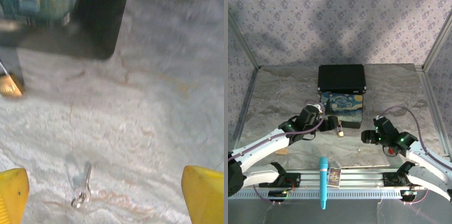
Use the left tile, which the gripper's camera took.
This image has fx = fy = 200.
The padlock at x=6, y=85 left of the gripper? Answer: yes
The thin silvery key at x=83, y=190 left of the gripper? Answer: yes
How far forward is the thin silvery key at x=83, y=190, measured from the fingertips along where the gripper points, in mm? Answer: 66
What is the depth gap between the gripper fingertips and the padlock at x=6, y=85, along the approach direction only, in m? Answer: 0.128
